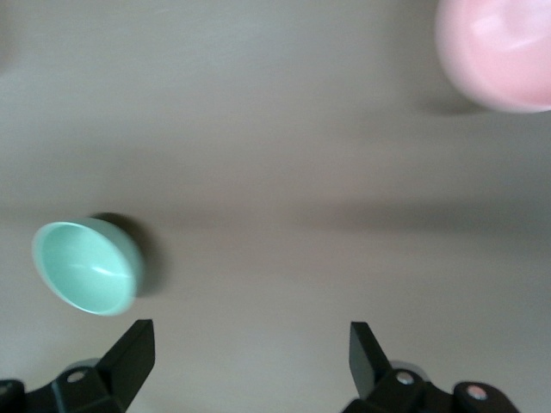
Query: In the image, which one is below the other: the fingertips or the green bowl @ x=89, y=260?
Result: the fingertips
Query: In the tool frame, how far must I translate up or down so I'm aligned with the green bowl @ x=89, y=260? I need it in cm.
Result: 4.4 down
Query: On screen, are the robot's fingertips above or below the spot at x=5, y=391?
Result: above
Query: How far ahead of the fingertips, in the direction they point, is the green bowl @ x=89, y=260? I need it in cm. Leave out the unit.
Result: 28.5
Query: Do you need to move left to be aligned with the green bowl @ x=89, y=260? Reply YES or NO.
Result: YES
